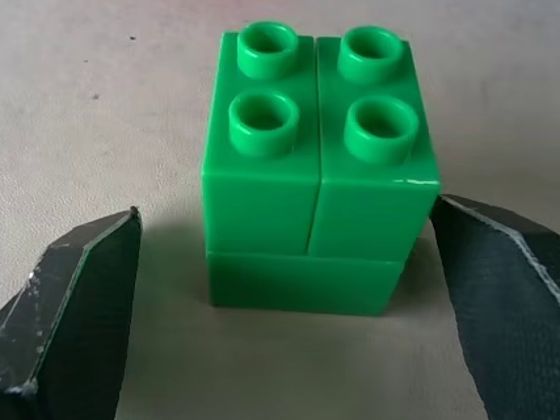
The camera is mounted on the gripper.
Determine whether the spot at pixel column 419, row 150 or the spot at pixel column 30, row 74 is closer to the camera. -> spot at pixel column 419, row 150
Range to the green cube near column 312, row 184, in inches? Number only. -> 2.8
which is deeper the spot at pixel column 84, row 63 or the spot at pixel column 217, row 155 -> spot at pixel column 84, row 63
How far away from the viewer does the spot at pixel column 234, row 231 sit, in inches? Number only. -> 3.2
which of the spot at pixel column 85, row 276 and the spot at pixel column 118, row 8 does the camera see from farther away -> spot at pixel column 118, row 8
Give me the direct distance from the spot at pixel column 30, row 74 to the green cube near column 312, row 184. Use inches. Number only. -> 3.7
